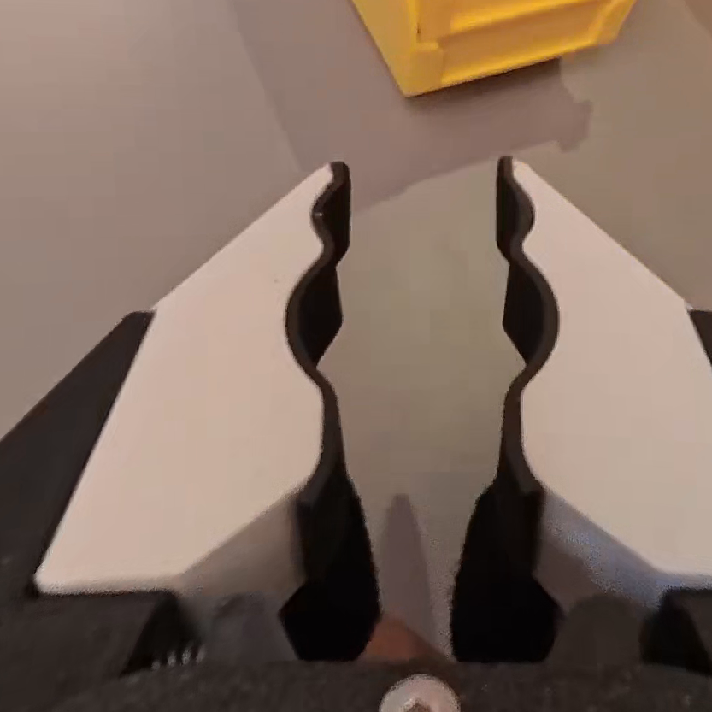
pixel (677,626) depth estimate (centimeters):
6
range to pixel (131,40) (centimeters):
29
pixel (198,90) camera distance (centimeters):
28
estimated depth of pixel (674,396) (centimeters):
8
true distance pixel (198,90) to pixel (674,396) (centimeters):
25
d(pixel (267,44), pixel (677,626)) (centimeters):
29
